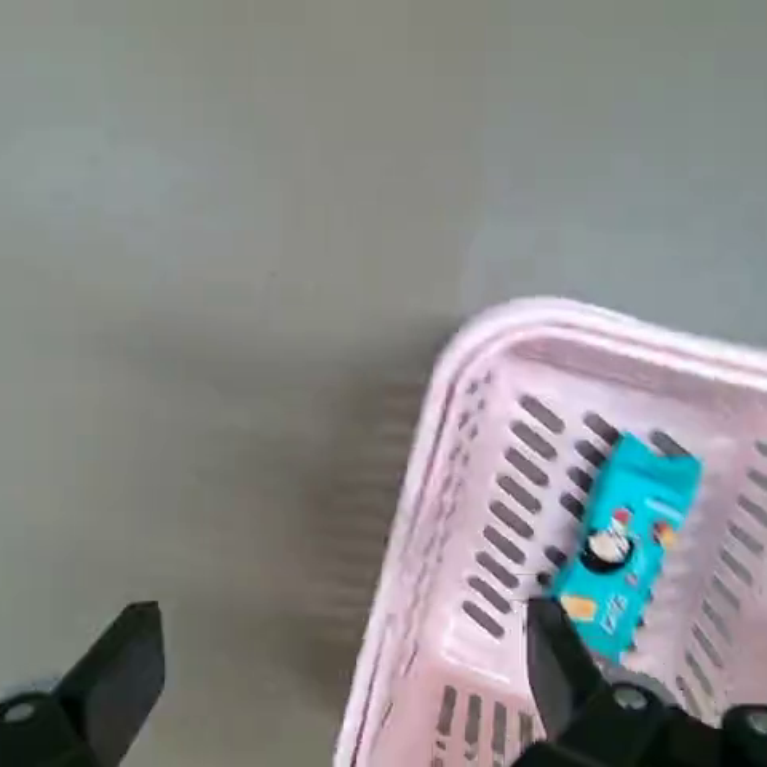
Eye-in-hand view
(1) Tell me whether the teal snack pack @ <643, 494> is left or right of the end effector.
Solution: right
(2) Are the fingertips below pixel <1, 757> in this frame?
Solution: no
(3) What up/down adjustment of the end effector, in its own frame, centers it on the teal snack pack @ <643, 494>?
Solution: down 3.1cm
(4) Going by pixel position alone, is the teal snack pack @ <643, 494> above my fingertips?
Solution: yes
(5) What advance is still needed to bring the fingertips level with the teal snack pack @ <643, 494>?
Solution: 20.0cm
